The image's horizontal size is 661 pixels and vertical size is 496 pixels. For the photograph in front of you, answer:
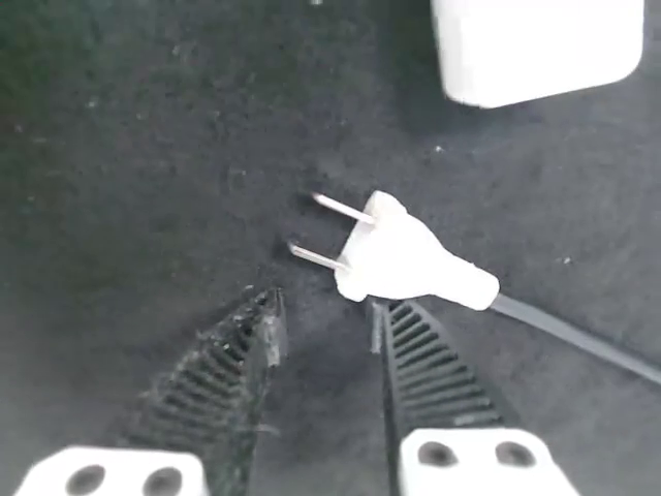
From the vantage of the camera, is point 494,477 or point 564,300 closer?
point 494,477

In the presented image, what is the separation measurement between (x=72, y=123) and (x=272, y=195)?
0.147 feet

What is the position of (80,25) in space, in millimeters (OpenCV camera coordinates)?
(-48, -43, 93)

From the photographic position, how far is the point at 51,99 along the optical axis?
0.324 ft

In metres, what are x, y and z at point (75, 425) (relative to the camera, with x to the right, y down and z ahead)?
(-0.071, 0.052, 0.134)

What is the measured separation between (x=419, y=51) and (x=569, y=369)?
9.8 centimetres

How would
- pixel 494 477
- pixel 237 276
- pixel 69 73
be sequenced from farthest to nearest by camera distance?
pixel 237 276 > pixel 69 73 > pixel 494 477

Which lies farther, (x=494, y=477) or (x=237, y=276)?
(x=237, y=276)

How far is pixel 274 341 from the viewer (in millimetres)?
116

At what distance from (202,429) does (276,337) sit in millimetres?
36

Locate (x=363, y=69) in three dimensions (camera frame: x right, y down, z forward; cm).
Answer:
(0.8, -3.6, 9.9)

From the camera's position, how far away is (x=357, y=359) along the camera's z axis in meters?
0.129

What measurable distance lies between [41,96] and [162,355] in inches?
2.70

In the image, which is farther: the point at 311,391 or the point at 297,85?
the point at 311,391

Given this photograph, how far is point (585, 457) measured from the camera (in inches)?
5.86

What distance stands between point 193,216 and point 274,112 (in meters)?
0.031

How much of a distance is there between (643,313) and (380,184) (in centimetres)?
8.3

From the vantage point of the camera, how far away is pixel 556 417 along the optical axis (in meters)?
0.141

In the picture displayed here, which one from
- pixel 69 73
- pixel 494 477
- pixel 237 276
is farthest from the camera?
pixel 237 276

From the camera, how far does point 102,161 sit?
104 millimetres

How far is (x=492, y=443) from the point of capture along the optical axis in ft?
0.249

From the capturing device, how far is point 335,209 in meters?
0.111

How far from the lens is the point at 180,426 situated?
83 millimetres
